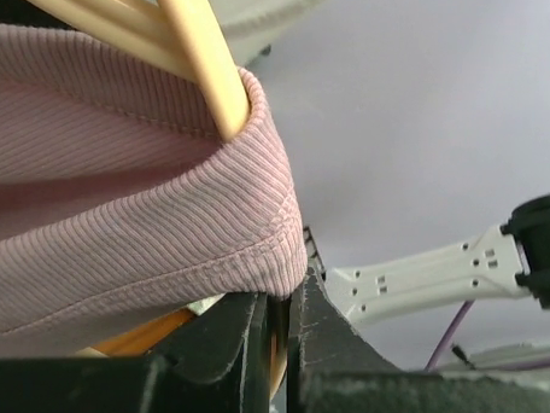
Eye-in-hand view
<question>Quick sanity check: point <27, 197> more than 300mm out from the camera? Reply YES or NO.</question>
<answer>NO.</answer>
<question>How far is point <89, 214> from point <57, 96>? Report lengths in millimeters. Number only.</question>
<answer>35</answer>
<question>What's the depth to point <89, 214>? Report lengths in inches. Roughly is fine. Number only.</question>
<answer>4</answer>
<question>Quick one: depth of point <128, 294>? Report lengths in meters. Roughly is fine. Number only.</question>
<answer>0.11</answer>
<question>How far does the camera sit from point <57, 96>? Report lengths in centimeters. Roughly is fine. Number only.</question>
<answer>12</answer>
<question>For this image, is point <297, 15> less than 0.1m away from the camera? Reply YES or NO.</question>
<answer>NO.</answer>
